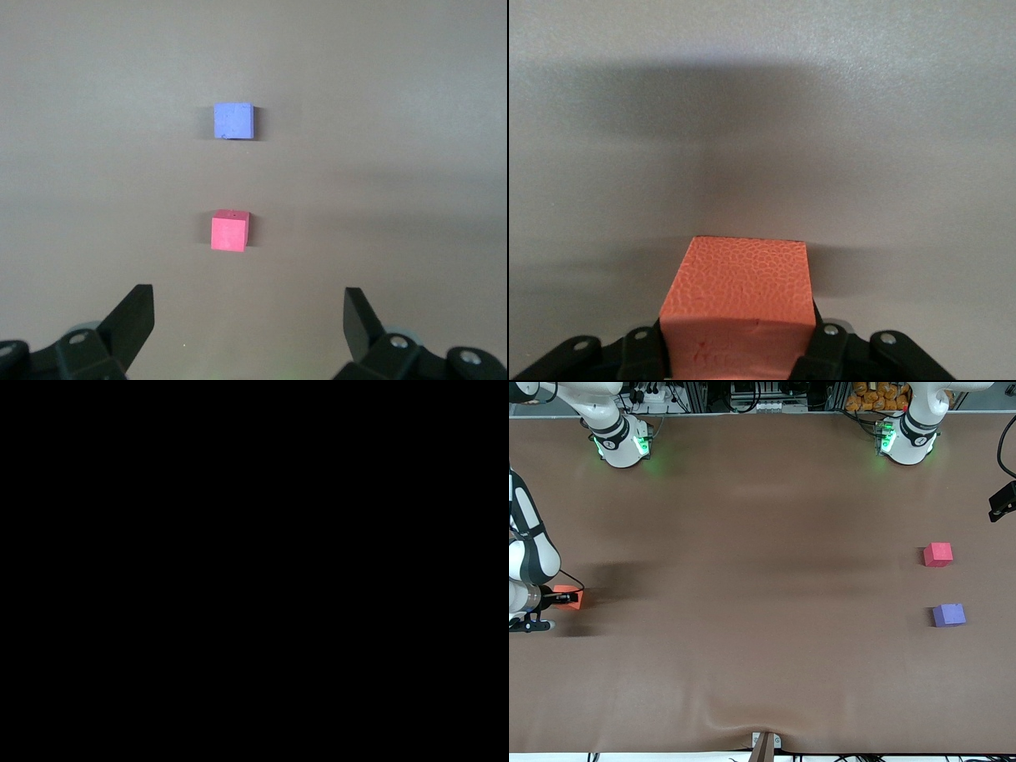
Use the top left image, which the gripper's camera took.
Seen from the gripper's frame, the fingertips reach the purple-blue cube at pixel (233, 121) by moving 5.0 centimeters left, 13.3 centimeters up and 39.3 centimeters forward.
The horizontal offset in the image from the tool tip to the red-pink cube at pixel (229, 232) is 6.1 centimeters left.
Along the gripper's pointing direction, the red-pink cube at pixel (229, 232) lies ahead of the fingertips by 40.9 centimeters.
